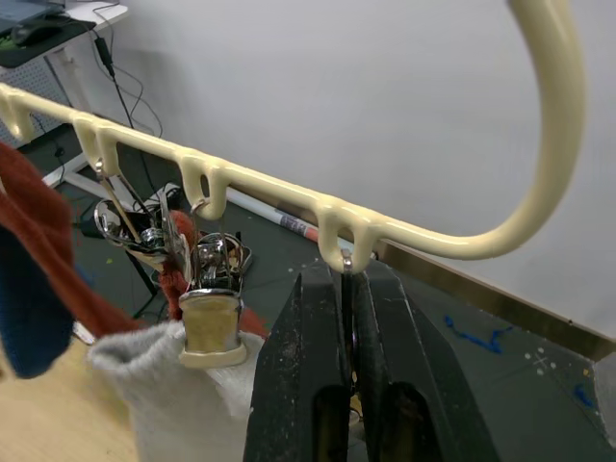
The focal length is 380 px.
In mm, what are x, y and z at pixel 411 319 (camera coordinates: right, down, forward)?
(19, 17, 70)

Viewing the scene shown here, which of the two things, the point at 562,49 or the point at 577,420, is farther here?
the point at 577,420

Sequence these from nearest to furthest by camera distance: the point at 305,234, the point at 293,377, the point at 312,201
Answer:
the point at 293,377 < the point at 312,201 < the point at 305,234

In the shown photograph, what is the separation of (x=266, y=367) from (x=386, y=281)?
30mm

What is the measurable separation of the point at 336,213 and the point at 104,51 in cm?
103.8

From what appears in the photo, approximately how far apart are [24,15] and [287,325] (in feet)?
4.003

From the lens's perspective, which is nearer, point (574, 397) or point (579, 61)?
point (579, 61)

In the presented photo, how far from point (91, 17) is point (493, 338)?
51.80 inches

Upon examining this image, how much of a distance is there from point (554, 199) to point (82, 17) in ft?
3.748

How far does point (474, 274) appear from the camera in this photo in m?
0.993

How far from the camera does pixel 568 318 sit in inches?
36.11

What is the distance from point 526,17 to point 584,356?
1180mm

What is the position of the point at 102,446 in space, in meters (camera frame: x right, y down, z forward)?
(-0.146, 0.156, 0.264)

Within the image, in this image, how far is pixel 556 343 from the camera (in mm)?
979

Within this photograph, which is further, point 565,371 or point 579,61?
point 565,371

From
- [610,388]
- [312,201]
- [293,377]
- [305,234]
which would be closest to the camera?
[293,377]

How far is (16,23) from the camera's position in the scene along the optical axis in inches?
35.06

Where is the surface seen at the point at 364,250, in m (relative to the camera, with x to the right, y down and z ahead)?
(0.012, 0.005, 0.080)

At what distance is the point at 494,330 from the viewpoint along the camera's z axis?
102.3 centimetres

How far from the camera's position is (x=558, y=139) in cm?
6.8

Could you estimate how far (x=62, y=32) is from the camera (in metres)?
0.863

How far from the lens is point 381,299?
0.241 ft

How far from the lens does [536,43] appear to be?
6.6cm
